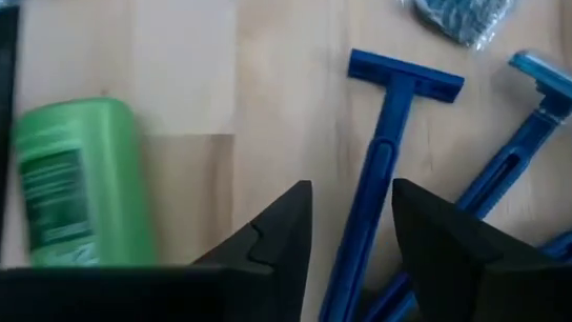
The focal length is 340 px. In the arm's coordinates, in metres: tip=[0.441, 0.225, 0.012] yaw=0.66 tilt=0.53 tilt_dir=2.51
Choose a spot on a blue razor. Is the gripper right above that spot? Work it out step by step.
Blue razor: pixel (387, 155)
Going straight down, the gripper lands at: (359, 192)
Offset right in the picture ~ 0.009 m
Offset up in the picture ~ 0.012 m
Picture right, in the arm's axes = (cos(yaw), sin(yaw)) = (cos(0.66), sin(0.66)) = (0.790, 0.613)
Picture up, in the arm's axes = (-sin(yaw), cos(yaw)) = (-0.613, 0.790)
Move = offset right * picture right + offset up * picture up = 0.009 * (0.790, 0.613) + 0.012 * (-0.613, 0.790) = (0.000, 0.015) m
Goal = tip + move = (0.441, 0.225) + (0.000, 0.015) = (0.441, 0.240) m
Length of the move = sqrt(0.000**2 + 0.015**2) = 0.015 m
Lined up (within 0.02 m)? 0.015 < 0.02, so yes
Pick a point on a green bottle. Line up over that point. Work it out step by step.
Green bottle: pixel (82, 180)
Going straight down, the gripper lands at: (359, 192)
Offset right in the picture ~ -0.078 m
Offset up in the picture ~ 0.004 m
Picture right, in the arm's axes = (cos(yaw), sin(yaw)) = (cos(0.66), sin(0.66)) = (0.790, 0.613)
Picture up, in the arm's axes = (-sin(yaw), cos(yaw)) = (-0.613, 0.790)
Move = offset right * picture right + offset up * picture up = -0.078 * (0.790, 0.613) + 0.004 * (-0.613, 0.790) = (-0.064, -0.045) m
Goal = tip + move = (0.441, 0.225) + (-0.064, -0.045) = (0.377, 0.180) m
Length of the move = sqrt((-0.064)**2 + (-0.045)**2) = 0.078 m
Lined up already (within 0.02 m)? 0.078 >= 0.02, so no
